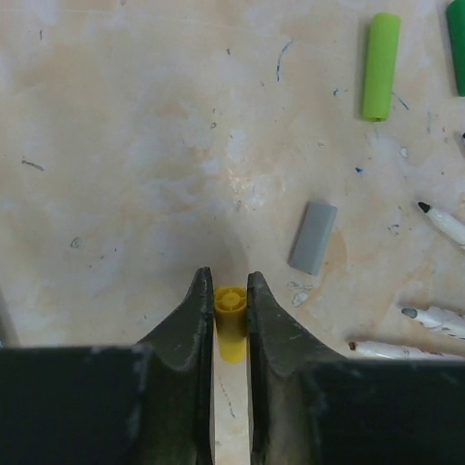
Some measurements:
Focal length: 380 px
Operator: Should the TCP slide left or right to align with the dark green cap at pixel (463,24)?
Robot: right
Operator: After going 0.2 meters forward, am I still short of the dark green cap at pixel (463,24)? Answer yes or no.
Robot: no
